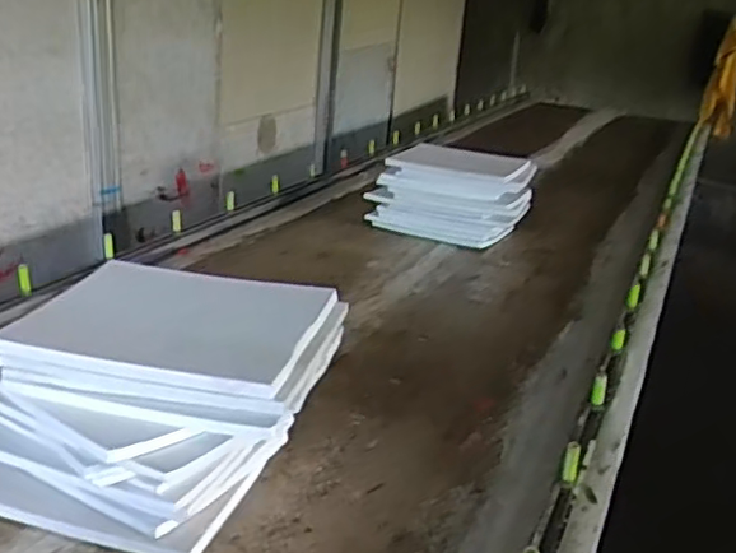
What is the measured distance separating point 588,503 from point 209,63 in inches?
62.81

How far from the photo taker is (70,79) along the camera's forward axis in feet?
5.393

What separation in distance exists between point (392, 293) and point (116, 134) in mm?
813

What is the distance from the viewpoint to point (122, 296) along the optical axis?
79.1 centimetres

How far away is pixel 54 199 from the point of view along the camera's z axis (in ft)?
5.417

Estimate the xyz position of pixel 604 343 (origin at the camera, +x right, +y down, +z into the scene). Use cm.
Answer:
(36.1, 10.2, 119.6)

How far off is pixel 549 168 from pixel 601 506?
1.903 meters

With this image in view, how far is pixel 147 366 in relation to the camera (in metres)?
0.687

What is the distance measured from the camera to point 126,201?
1866mm

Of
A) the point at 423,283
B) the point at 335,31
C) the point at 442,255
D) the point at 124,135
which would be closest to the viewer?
the point at 423,283

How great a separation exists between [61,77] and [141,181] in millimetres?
355

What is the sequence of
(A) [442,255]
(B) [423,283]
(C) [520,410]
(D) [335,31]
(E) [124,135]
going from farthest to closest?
(D) [335,31]
(E) [124,135]
(A) [442,255]
(B) [423,283]
(C) [520,410]

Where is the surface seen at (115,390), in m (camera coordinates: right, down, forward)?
(-0.225, 0.101, 0.697)

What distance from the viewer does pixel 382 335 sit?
3.952 feet

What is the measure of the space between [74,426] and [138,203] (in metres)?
1.282

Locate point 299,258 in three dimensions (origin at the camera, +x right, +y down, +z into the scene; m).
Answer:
(-0.138, -0.037, 1.584)

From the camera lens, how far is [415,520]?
2.716 feet

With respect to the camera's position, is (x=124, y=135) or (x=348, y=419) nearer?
(x=348, y=419)

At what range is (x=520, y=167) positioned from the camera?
1730mm

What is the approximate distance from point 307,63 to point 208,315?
1.938 metres

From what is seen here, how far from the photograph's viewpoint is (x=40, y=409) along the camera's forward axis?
0.714m

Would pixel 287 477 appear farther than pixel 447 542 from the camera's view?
Yes

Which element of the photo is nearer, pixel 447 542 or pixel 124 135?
pixel 447 542
